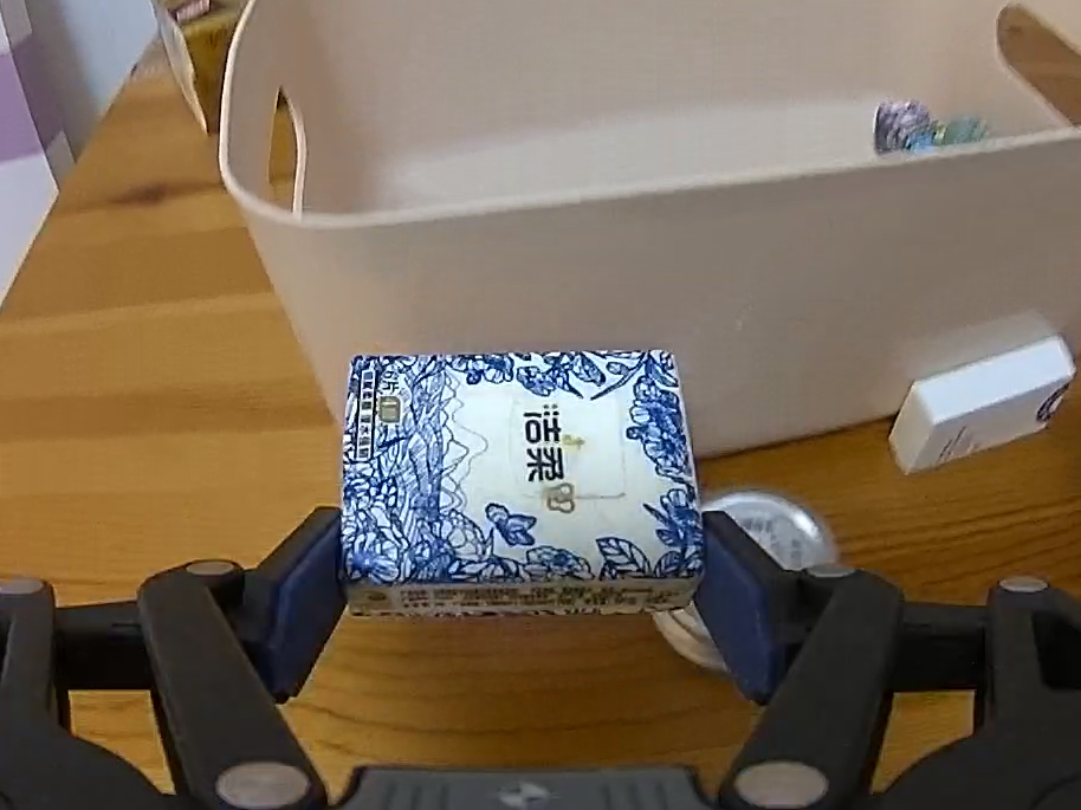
With the bin at 713,304 as the reference, the tissue pack lies to the left in the picture.
The answer for where the bin at 713,304 is vertically in the image relative to the tissue pack is up.
